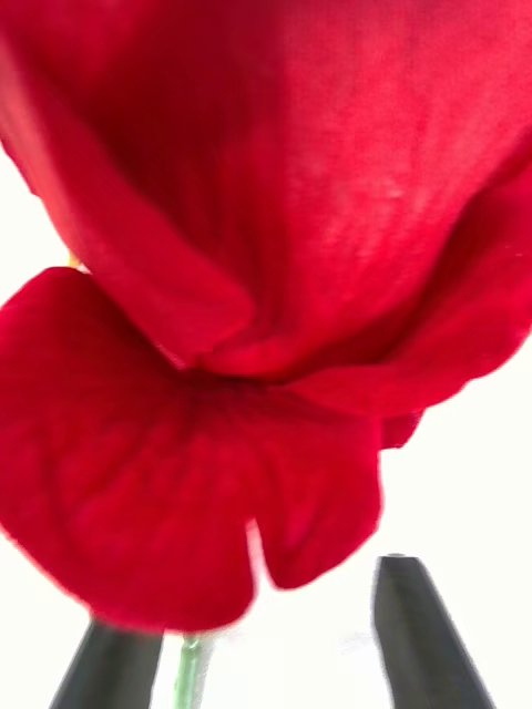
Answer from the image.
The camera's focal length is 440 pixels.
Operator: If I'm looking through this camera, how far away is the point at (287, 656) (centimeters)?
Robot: 10.8 cm
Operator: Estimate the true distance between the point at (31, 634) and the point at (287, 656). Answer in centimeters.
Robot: 7.4 cm
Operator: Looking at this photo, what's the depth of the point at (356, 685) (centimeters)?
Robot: 10.6 cm
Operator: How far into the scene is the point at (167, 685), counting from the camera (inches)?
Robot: 4.6 in
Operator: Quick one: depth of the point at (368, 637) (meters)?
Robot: 0.103 m
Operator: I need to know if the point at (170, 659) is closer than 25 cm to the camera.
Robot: yes
